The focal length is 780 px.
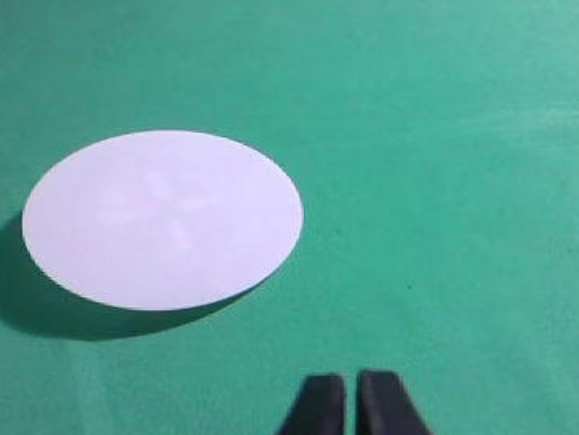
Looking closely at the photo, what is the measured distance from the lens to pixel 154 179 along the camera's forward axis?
0.365m

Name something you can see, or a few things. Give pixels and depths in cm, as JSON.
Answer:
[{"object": "white round plate", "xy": [165, 219], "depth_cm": 34.4}]

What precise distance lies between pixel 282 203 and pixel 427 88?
123 mm

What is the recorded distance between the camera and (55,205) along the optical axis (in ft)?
1.146

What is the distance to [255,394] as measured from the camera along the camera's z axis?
0.905 feet

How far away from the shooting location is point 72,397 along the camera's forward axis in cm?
28.2

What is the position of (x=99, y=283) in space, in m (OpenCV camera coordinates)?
(-0.074, 0.026, 0.314)

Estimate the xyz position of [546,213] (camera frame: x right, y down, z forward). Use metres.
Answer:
(0.111, -0.002, 0.335)

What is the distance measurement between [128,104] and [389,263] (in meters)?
0.188

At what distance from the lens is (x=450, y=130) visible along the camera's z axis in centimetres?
39.0

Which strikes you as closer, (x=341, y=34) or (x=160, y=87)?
(x=160, y=87)

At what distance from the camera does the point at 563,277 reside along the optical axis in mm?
305

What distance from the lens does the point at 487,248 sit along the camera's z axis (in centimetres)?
32.1

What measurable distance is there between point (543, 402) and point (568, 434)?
0.046ft

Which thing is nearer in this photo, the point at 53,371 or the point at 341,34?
the point at 53,371

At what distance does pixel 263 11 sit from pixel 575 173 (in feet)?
0.794

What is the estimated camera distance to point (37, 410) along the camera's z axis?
279 mm

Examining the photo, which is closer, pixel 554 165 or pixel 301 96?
pixel 554 165
